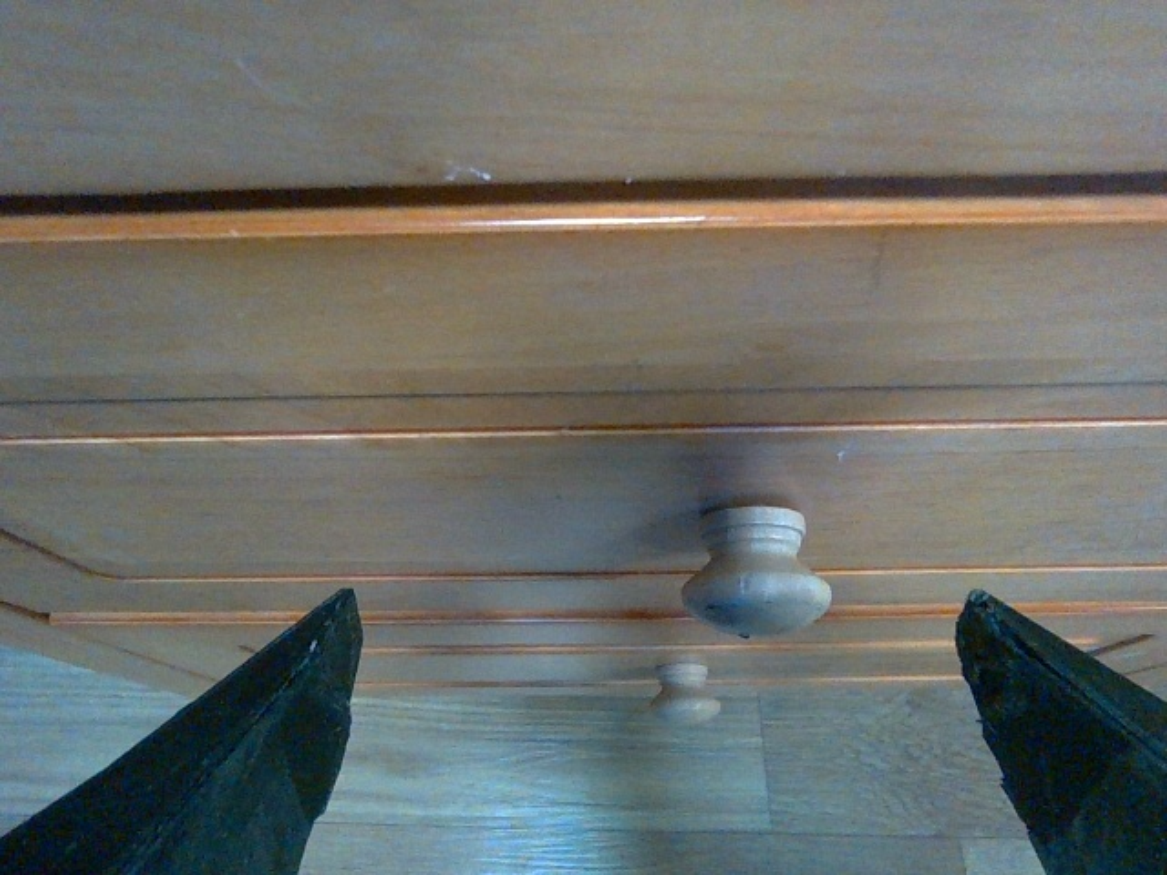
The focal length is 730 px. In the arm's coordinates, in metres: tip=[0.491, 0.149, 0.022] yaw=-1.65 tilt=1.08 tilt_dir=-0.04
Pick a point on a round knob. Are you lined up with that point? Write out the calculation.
Round knob: pixel (757, 575)
Where the gripper would land, going straight down: (633, 818)
Gap right in the picture ≈ 0.017 m
Gap up in the picture ≈ 0.006 m
Picture right, in the arm's axes = (cos(yaw), sin(yaw)) = (cos(-1.65), sin(-1.65)) = (-0.079, -0.997)
Picture up, in the arm's axes = (-sin(yaw), cos(yaw)) = (0.997, -0.079)
Move = gap right × picture right + gap up × picture up = 0.017 × (-0.079, -0.997) + 0.006 × (0.997, -0.079) = (0.005, -0.017) m
Goal = tip + move = (0.491, 0.149) + (0.005, -0.017) = (0.496, 0.132) m
Distance to move = √(0.005² + (-0.017)²) = 0.018 m
Lined up (within 0.02 m)? 0.018 < 0.02, so yes
